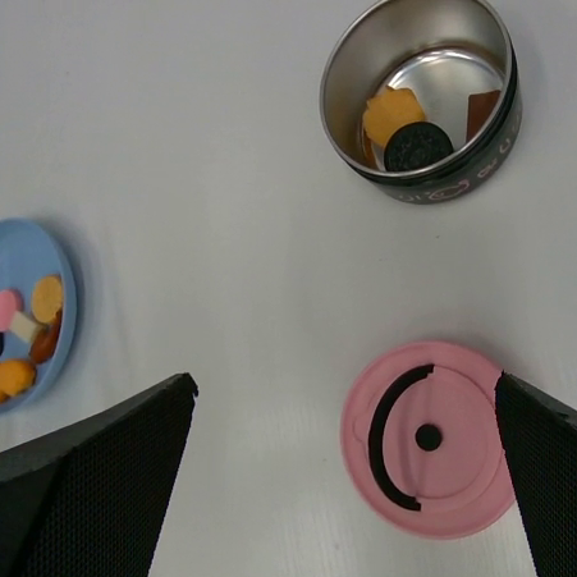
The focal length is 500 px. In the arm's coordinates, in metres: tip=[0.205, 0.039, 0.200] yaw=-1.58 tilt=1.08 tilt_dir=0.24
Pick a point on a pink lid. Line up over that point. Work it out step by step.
Pink lid: at (422, 453)
Spot straight below the gripper: (465, 383)
Error right in the image ~ -0.029 m
Error up in the image ~ -0.043 m
Image right, in the arm's axes = (cos(yaw), sin(yaw)) = (cos(-1.58), sin(-1.58)) = (-0.009, -1.000)
Image up, in the arm's axes = (-sin(yaw), cos(yaw)) = (1.000, -0.009)
Move = error right * image right + error up * image up = -0.029 * (-0.009, -1.000) + (-0.043) * (1.000, -0.009) = (-0.043, 0.029) m
New position = tip + move = (0.205, 0.039) + (-0.043, 0.029) = (0.162, 0.068) m
Length of the move = sqrt((-0.043)**2 + 0.029**2) = 0.052 m
Already lined up (within 0.02 m)? 0.052 >= 0.02, so no
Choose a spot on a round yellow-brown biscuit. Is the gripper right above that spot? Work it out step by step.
Round yellow-brown biscuit: at (47, 294)
Spot straight below the gripper: (465, 383)
Error right in the image ~ -0.403 m
Error up in the image ~ 0.084 m
Image right, in the arm's axes = (cos(yaw), sin(yaw)) = (cos(-1.58), sin(-1.58)) = (-0.009, -1.000)
Image up, in the arm's axes = (-sin(yaw), cos(yaw)) = (1.000, -0.009)
Move = error right * image right + error up * image up = -0.403 * (-0.009, -1.000) + 0.084 * (1.000, -0.009) = (0.088, 0.402) m
New position = tip + move = (0.205, 0.039) + (0.088, 0.402) = (0.293, 0.441) m
Length of the move = sqrt(0.088**2 + 0.402**2) = 0.412 m
Lined up (within 0.02 m)? 0.412 >= 0.02, so no
